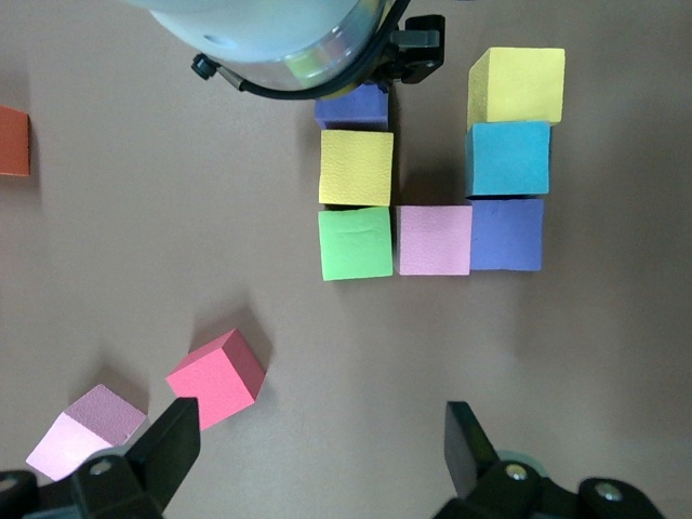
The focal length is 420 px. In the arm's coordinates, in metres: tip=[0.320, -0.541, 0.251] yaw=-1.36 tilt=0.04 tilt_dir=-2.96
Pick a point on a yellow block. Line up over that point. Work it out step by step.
Yellow block: pixel (515, 83)
Spot straight below the gripper: (339, 293)
Offset right in the image ≈ 0.150 m
Offset up in the image ≈ 0.184 m
Image right, in the arm's axes = (cos(yaw), sin(yaw)) = (cos(-1.36), sin(-1.36)) = (0.209, -0.978)
Image up, in the arm's axes = (-sin(yaw), cos(yaw)) = (0.978, 0.209)
Move = offset right * image right + offset up * image up = 0.150 * (0.209, -0.978) + 0.184 * (0.978, 0.209) = (0.211, -0.108) m
Goal = tip + move = (0.320, -0.541) + (0.211, -0.108) = (0.531, -0.649) m
Length of the move = sqrt(0.211^2 + (-0.108)^2) = 0.237 m
Lined up to begin with (within 0.02 m)? 0.237 >= 0.02, so no
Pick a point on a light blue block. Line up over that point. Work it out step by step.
Light blue block: pixel (508, 154)
Spot straight below the gripper: (339, 293)
Offset right in the image ≈ 0.145 m
Offset up in the image ≈ 0.127 m
Image right, in the arm's axes = (cos(yaw), sin(yaw)) = (cos(-1.36), sin(-1.36)) = (0.209, -0.978)
Image up, in the arm's axes = (-sin(yaw), cos(yaw)) = (0.978, 0.209)
Move = offset right * image right + offset up * image up = 0.145 * (0.209, -0.978) + 0.127 * (0.978, 0.209) = (0.155, -0.115) m
Goal = tip + move = (0.320, -0.541) + (0.155, -0.115) = (0.475, -0.656) m
Length of the move = sqrt(0.155^2 + (-0.115)^2) = 0.193 m
Lined up to begin with (within 0.02 m)? 0.193 >= 0.02, so no
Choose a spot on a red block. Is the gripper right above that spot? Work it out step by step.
Red block: pixel (222, 373)
Spot straight below the gripper: (339, 293)
Offset right in the image ≈ -0.105 m
Offset up in the image ≈ -0.059 m
Image right, in the arm's axes = (cos(yaw), sin(yaw)) = (cos(-1.36), sin(-1.36)) = (0.209, -0.978)
Image up, in the arm's axes = (-sin(yaw), cos(yaw)) = (0.978, 0.209)
Move = offset right * image right + offset up * image up = -0.105 * (0.209, -0.978) + (-0.059) * (0.978, 0.209) = (-0.080, 0.090) m
Goal = tip + move = (0.320, -0.541) + (-0.080, 0.090) = (0.240, -0.451) m
Length of the move = sqrt((-0.080)^2 + 0.090^2) = 0.120 m
Lined up (within 0.02 m)? 0.120 >= 0.02, so no
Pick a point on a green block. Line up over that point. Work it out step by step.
Green block: pixel (354, 237)
Spot straight below the gripper: (339, 293)
Offset right in the image ≈ 0.015 m
Offset up in the image ≈ 0.060 m
Image right, in the arm's axes = (cos(yaw), sin(yaw)) = (cos(-1.36), sin(-1.36)) = (0.209, -0.978)
Image up, in the arm's axes = (-sin(yaw), cos(yaw)) = (0.978, 0.209)
Move = offset right * image right + offset up * image up = 0.015 * (0.209, -0.978) + 0.060 * (0.978, 0.209) = (0.062, -0.002) m
Goal = tip + move = (0.320, -0.541) + (0.062, -0.002) = (0.382, -0.543) m
Length of the move = sqrt(0.062^2 + (-0.002)^2) = 0.062 m
Lined up to begin with (within 0.02 m)? 0.062 >= 0.02, so no
